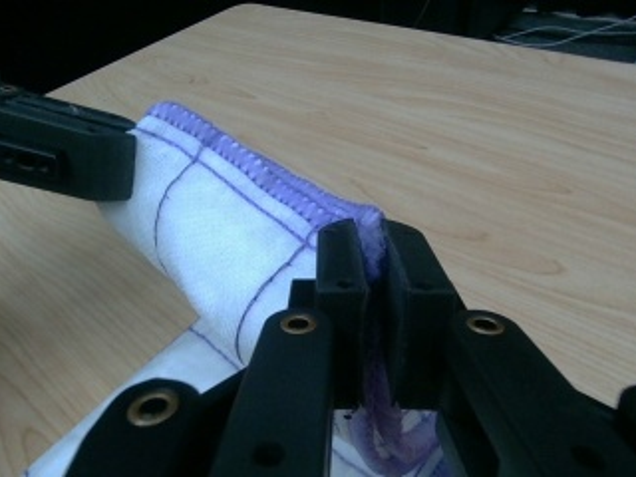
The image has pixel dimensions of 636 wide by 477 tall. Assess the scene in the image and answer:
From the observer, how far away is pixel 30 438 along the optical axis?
19.7 cm

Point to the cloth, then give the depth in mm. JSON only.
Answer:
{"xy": [221, 213], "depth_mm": 113}

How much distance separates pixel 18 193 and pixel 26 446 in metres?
0.22

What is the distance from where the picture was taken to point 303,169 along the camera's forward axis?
12.37 inches

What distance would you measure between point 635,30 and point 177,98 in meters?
1.99

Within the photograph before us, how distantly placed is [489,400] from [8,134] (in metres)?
0.14

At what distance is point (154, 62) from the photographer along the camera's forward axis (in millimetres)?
502

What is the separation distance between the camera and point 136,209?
0.430 feet

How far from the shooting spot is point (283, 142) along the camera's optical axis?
345mm

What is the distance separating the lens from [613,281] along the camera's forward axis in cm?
21.4

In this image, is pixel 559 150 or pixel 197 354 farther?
pixel 559 150

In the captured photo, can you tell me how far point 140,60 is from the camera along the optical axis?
0.51m

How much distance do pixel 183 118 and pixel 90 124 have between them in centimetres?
3.2

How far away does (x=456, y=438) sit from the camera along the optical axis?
69 mm

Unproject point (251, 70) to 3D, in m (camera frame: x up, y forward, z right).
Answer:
(0.176, 0.452, -0.070)

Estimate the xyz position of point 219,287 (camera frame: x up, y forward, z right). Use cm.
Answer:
(-1.2, 10.6, -2.4)

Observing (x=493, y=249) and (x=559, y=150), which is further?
(x=559, y=150)

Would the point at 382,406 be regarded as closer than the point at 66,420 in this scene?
Yes
